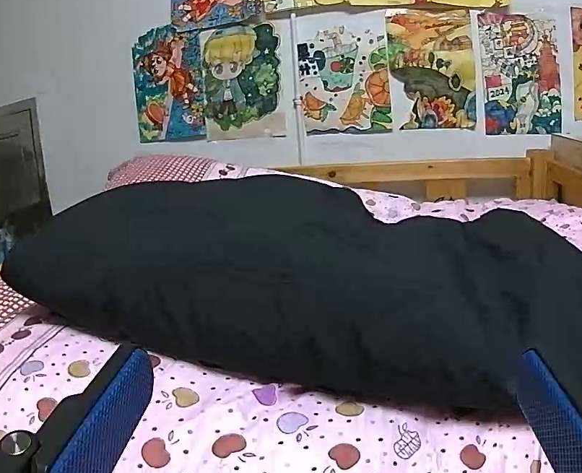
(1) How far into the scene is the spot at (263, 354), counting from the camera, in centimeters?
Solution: Depth: 29.2 centimeters.
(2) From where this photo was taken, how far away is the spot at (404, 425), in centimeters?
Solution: 27.5 centimeters, roughly.
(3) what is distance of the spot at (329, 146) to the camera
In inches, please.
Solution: Estimated at 51.9 inches.
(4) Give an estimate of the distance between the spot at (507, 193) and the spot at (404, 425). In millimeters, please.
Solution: Around 1129 millimeters, point to point.
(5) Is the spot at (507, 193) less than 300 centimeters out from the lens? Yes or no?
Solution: Yes
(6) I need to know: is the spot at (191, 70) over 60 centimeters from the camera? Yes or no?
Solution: Yes
